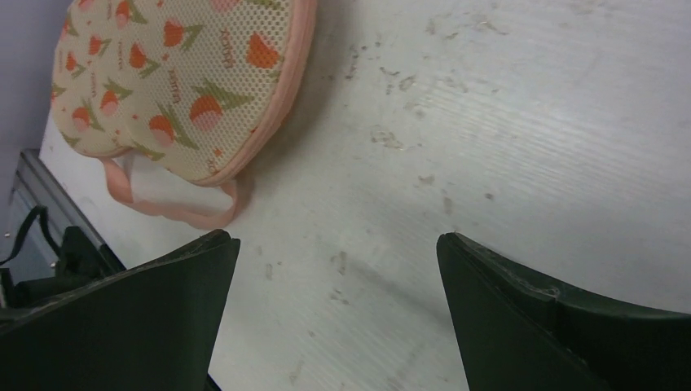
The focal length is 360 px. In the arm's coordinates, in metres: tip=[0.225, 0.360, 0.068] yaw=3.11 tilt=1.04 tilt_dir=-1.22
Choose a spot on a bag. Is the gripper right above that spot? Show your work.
Bag: at (178, 69)
Where the gripper would land: (393, 232)
Error right in the image ≈ -0.124 m
Error up in the image ≈ 0.102 m
Image right, in the arm's axes = (cos(yaw), sin(yaw)) = (cos(3.11), sin(3.11)) = (-1.000, 0.032)
Image up, in the arm's axes = (-sin(yaw), cos(yaw)) = (-0.032, -1.000)
Move = error right × image right + error up × image up = -0.124 × (-1.000, 0.032) + 0.102 × (-0.032, -1.000) = (0.121, -0.106) m
New position = tip + move = (0.225, 0.360) + (0.121, -0.106) = (0.346, 0.254) m
Length of the move = √(0.121² + (-0.106)²) = 0.161 m
Lined up (within 0.02 m)? 0.161 ≥ 0.02, so no
